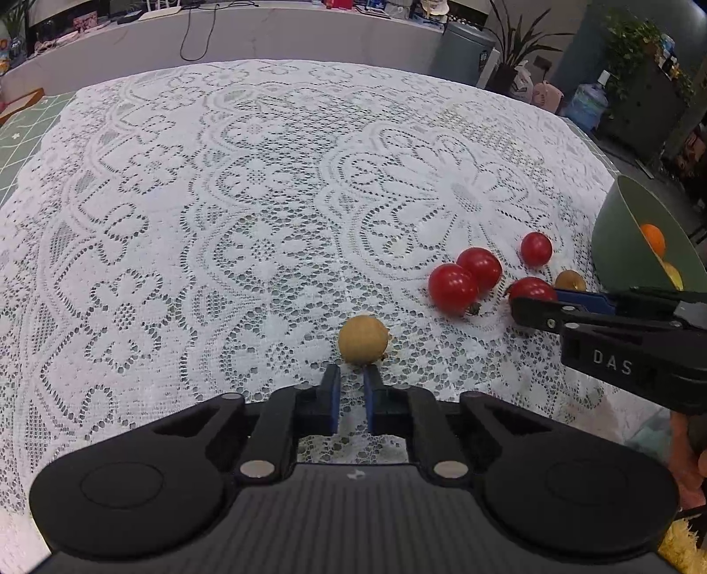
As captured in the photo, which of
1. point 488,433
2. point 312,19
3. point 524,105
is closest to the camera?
point 488,433

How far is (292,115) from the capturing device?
297mm

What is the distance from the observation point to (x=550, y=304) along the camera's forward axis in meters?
0.16

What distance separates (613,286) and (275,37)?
1.61m

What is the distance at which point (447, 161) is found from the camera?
304 millimetres

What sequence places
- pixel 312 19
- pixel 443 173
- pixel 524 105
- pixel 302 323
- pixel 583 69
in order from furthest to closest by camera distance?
1. pixel 583 69
2. pixel 312 19
3. pixel 524 105
4. pixel 443 173
5. pixel 302 323

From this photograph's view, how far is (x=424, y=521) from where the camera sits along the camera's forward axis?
0.152ft

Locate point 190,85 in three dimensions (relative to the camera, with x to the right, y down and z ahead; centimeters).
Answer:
(-20.3, -25.8, 30.8)

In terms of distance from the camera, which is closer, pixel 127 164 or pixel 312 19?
pixel 127 164

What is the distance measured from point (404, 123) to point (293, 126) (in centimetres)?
12.4

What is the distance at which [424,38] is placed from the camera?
1.28 m

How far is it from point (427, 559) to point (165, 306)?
0.594 feet

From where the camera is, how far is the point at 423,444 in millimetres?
71

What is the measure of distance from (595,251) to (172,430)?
357 mm

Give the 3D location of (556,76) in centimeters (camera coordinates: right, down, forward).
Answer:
(152.9, -166.5, 174.0)

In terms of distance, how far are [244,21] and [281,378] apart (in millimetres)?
1601

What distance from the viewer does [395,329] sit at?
0.19 meters

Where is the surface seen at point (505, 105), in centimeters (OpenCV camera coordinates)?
(26.5, -33.4, 46.8)

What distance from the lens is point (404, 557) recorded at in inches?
1.51

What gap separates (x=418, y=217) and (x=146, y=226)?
20.3 centimetres

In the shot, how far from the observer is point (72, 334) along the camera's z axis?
0.14 m

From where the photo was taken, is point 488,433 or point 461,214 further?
point 461,214

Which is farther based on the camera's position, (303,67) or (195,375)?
(303,67)
